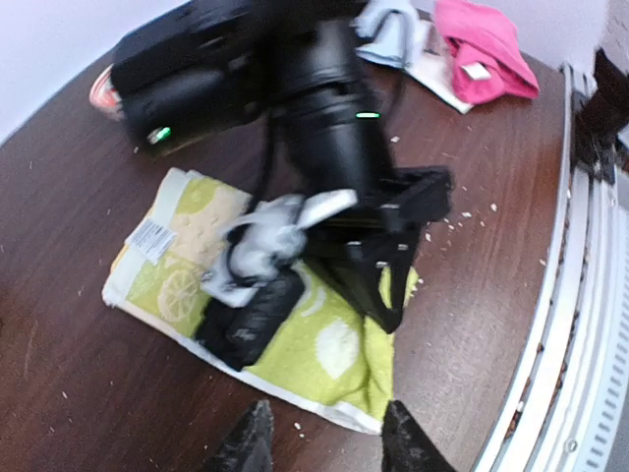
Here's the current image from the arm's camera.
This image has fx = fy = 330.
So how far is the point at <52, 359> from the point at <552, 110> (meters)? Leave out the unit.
0.644

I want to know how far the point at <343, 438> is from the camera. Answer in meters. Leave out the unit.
0.193

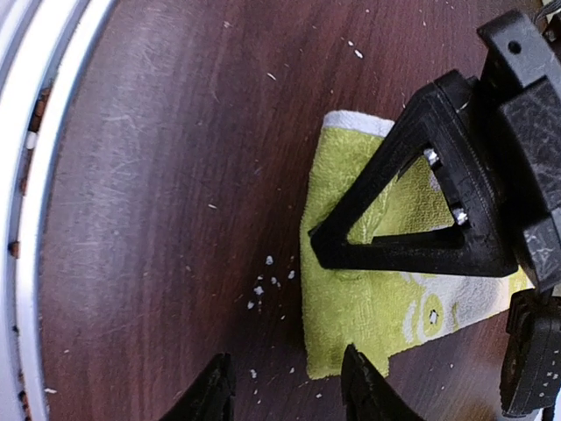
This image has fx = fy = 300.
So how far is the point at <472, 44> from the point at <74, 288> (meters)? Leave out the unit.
0.290

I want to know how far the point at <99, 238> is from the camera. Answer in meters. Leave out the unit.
0.110

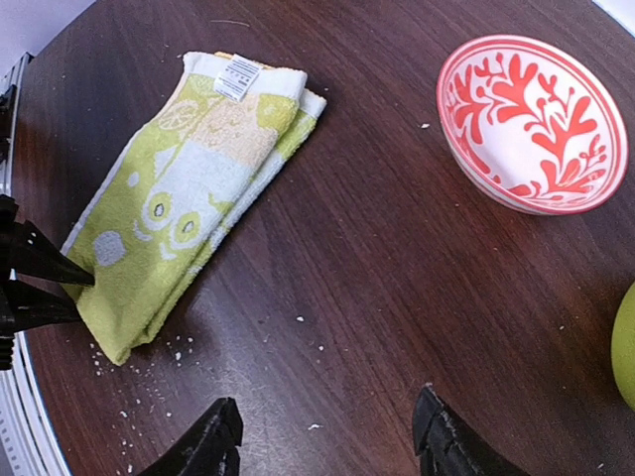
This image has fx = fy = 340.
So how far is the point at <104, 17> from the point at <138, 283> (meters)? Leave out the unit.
0.457

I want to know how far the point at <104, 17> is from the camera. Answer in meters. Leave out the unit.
0.370

